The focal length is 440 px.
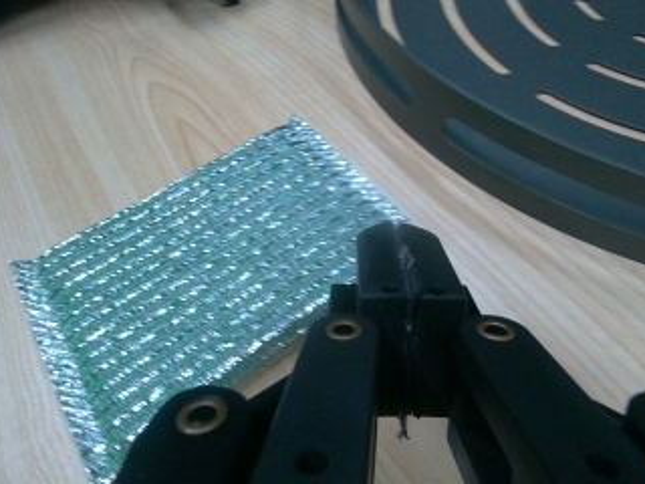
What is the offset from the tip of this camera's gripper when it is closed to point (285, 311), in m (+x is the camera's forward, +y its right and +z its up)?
(0.047, -0.029, -0.019)

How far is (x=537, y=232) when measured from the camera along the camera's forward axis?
0.557 ft

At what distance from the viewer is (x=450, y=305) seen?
0.249 ft

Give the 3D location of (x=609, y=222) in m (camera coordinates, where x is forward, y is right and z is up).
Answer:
(0.156, 0.107, 0.007)

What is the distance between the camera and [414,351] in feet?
0.26

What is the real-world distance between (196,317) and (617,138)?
19.9cm

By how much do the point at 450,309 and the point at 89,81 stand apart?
0.816ft

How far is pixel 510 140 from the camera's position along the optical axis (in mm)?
157

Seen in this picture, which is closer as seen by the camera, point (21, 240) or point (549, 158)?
point (549, 158)

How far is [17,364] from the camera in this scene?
159mm

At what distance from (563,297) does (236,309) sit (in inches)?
4.69

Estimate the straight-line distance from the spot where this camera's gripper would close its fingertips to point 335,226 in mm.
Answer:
69

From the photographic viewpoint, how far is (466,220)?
0.577 feet

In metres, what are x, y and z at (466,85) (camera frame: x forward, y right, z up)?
(0.221, 0.074, 0.080)

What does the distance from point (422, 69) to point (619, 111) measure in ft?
0.36

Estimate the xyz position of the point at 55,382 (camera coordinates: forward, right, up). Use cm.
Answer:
(15.3, -9.0, -4.7)

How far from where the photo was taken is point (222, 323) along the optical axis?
6.27 inches

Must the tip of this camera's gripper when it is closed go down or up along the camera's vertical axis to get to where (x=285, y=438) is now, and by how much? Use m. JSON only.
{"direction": "down", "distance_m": 0.017}

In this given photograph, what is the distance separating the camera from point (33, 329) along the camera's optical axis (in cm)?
16.6

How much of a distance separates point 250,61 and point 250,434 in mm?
228

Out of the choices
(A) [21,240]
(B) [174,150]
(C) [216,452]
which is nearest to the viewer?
(C) [216,452]

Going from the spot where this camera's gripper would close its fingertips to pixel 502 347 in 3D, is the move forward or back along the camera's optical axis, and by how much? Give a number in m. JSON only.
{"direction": "back", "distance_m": 0.045}

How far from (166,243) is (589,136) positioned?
19.4 cm

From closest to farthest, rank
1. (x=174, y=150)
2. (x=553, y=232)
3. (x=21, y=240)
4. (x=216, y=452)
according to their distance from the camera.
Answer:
(x=216, y=452) → (x=553, y=232) → (x=21, y=240) → (x=174, y=150)

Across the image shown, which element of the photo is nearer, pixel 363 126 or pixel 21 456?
pixel 21 456

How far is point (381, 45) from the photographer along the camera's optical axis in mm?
191

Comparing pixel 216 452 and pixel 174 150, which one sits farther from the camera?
pixel 174 150
